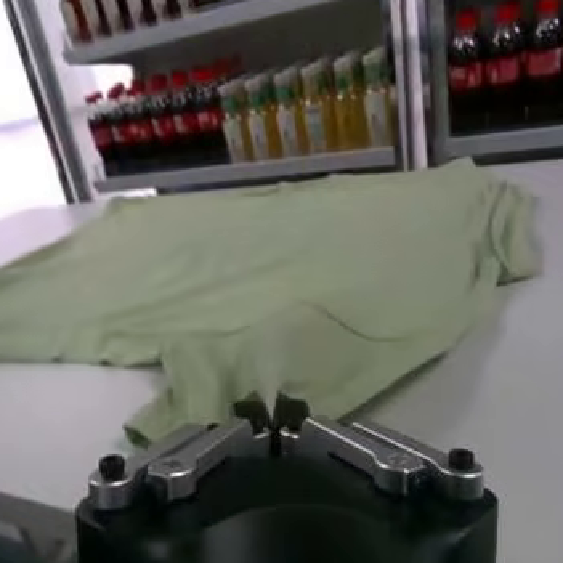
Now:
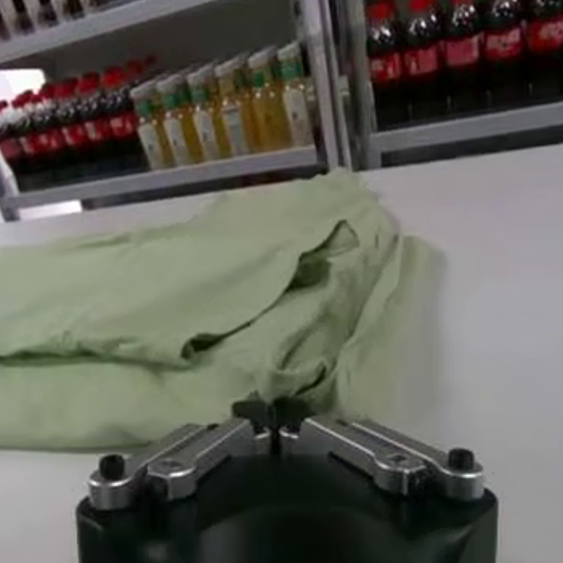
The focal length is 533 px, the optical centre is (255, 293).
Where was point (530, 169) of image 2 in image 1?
out of view
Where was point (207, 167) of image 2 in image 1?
[285, 163]
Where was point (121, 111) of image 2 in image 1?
[208, 106]
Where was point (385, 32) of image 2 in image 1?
[469, 42]
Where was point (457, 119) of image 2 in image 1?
[534, 128]
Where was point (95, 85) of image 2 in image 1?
[184, 82]
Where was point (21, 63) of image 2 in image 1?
[117, 58]
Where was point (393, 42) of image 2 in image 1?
[476, 51]
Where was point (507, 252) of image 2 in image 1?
out of view
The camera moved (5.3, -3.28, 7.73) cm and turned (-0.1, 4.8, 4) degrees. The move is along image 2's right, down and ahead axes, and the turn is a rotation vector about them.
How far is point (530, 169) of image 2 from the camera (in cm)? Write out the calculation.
Match in image 1: out of view, so can't triangulate
Depth by eye ≈ 49.1 cm
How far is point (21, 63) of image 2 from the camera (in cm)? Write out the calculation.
Match in image 1: (117, 58)
Lens distortion: small
Corrected for the turn = (117, 58) rotated by (0.1, -4.8, -4) degrees = (51, 63)
Parallax in x = 51 - 21 = 30 px
Pixels from centre = 51 - 255 = -204 px
Depth = (focal length * move right - pixels from centre * move ahead) / parallax = (533 * 5.3 - (-204) * 7.73) / 30 = (2824.9 - (-1576.92)) / 30 = 4401.82 / 30 = 146.7 cm
